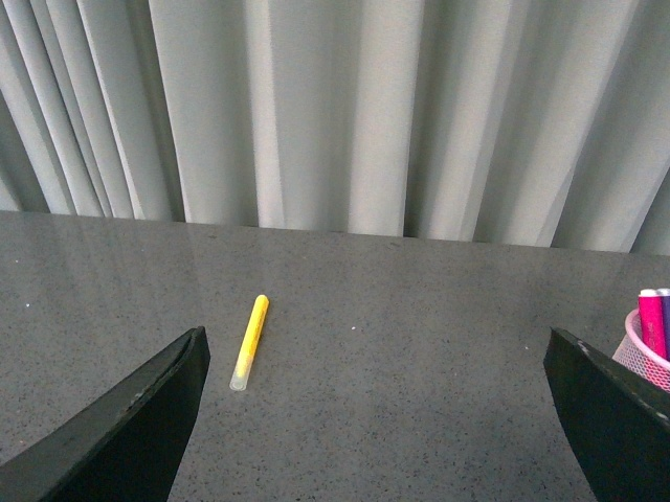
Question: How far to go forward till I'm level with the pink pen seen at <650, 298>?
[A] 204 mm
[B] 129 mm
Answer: A

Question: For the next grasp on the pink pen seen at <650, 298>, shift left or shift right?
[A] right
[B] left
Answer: A

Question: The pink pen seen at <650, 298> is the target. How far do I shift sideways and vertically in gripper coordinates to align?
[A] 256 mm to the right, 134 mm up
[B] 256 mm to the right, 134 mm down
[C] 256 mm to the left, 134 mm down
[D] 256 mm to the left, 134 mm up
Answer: B

